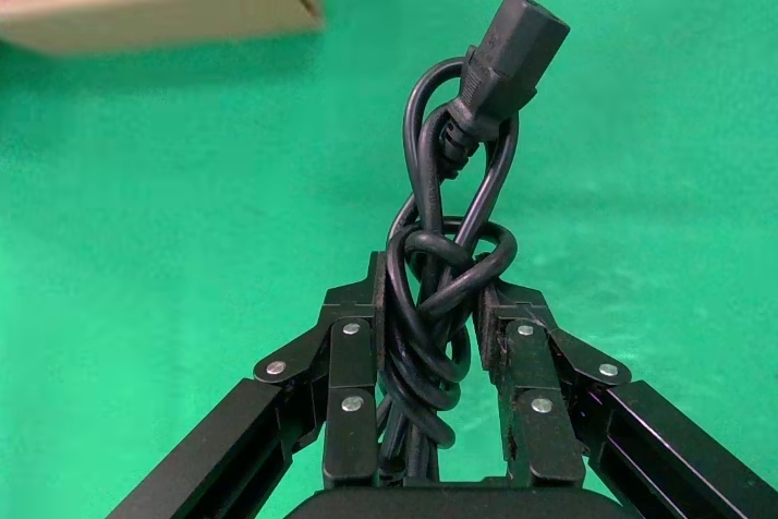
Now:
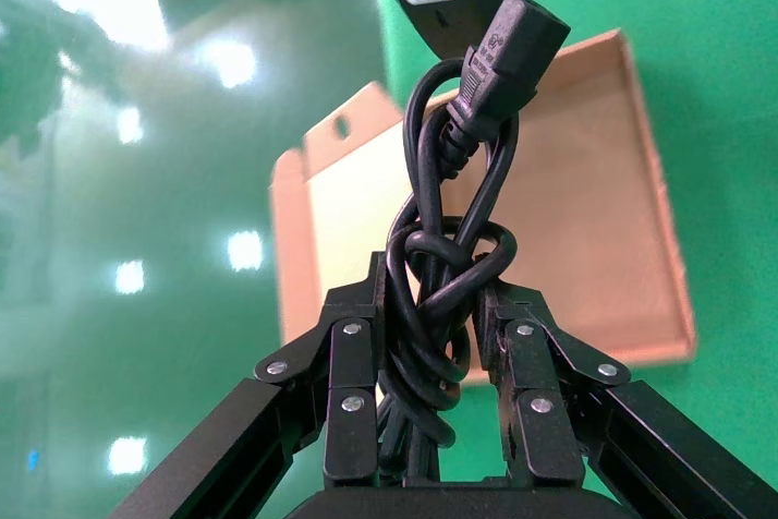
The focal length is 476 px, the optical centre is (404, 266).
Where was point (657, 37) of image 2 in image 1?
out of view
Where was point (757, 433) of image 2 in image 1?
[393, 130]
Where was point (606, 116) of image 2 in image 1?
out of view
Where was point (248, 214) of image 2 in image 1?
out of view
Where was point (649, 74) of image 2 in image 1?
out of view
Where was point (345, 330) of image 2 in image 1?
on the gripper
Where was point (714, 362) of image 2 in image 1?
[359, 36]
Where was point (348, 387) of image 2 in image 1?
on the gripper
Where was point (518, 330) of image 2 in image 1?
on the gripper
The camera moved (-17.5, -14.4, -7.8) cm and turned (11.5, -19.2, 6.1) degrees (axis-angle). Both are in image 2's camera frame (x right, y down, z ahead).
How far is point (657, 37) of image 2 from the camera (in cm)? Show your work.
Match in image 1: out of view, so can't triangulate
Depth ≈ 38.3 cm
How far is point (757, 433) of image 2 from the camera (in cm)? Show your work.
Match in image 1: (393, 130)
Lens distortion: small
Corrected for the turn = (393, 130) rotated by (-11.5, 19.2, -6.1) degrees = (545, 219)
Parallax in y = 219 - 433 = -214 px
Pixels from centre = 219 - 266 = -47 px
Depth = (focal length · move down - pixels from centre · move ahead) / parallax = (476 · (-14.4) - (-47) · (-7.8)) / (-214) = (-6854.4 - 366.6) / (-214) = -7221 / (-214) = 33.7 cm
